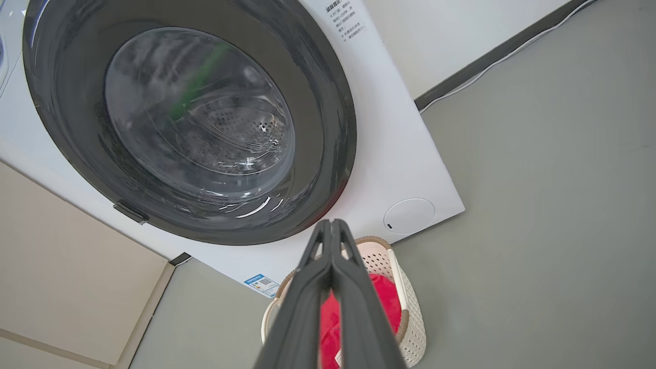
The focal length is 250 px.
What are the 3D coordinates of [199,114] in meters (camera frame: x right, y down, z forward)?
(-0.227, -0.159, 0.444)

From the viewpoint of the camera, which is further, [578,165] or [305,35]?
[578,165]

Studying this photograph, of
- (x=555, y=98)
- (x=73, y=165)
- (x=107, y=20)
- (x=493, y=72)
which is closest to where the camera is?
(x=107, y=20)

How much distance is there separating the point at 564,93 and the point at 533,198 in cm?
37.4

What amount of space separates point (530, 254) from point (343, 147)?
40.6cm

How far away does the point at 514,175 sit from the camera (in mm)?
595

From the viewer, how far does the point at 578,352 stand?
1.112 ft

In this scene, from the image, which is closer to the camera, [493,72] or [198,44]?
[198,44]

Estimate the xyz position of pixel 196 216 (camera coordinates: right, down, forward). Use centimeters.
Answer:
(-27.7, 2.6, 52.8)

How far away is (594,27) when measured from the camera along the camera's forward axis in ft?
2.44

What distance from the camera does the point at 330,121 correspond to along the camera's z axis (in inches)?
15.39

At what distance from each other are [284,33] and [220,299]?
101.9 centimetres

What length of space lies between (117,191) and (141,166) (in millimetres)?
68

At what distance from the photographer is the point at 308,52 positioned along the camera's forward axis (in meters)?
0.33

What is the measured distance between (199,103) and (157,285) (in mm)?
1450

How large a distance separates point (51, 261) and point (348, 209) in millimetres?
1469

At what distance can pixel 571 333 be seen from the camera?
35.7 cm

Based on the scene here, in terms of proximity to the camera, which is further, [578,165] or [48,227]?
[48,227]

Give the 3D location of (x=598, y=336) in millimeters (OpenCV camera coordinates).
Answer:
(387, 191, 336)

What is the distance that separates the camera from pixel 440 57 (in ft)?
3.09

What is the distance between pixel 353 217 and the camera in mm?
582

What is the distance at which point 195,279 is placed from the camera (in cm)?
131.6

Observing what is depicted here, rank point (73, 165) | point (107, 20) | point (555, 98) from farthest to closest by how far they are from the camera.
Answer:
point (555, 98), point (73, 165), point (107, 20)
